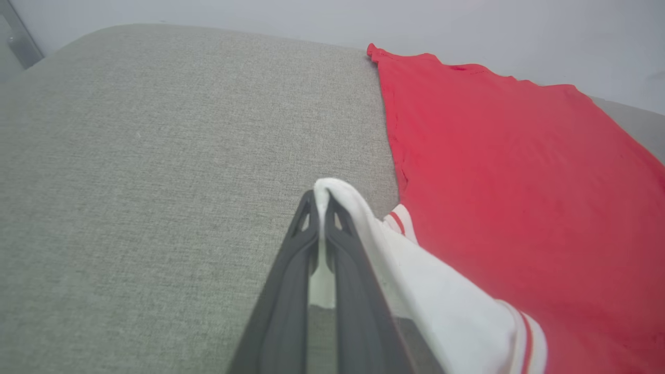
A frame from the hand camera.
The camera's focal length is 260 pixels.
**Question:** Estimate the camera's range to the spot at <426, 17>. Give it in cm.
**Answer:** About 49.0 cm.

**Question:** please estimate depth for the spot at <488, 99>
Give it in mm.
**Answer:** About 310 mm.

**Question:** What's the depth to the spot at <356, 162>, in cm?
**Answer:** About 21.1 cm.

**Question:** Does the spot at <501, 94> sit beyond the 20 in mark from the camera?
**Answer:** No.

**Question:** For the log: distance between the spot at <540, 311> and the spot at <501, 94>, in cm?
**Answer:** About 27.4 cm.

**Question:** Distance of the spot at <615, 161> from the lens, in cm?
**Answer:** About 26.9 cm.

